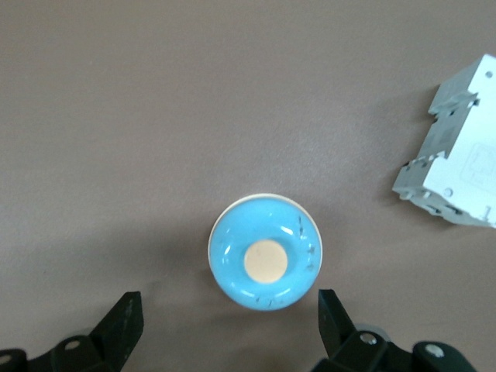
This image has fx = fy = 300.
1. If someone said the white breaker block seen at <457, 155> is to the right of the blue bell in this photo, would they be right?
Yes
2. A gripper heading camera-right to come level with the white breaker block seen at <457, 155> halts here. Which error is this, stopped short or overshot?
Stopped short
